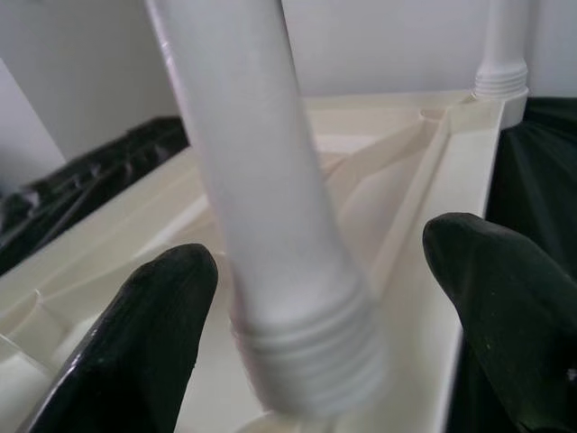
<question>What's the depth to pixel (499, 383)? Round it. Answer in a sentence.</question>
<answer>I'd say 7 cm.</answer>
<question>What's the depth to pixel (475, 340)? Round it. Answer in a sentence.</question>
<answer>I'd say 8 cm.</answer>
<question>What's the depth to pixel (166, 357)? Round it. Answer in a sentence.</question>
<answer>I'd say 7 cm.</answer>
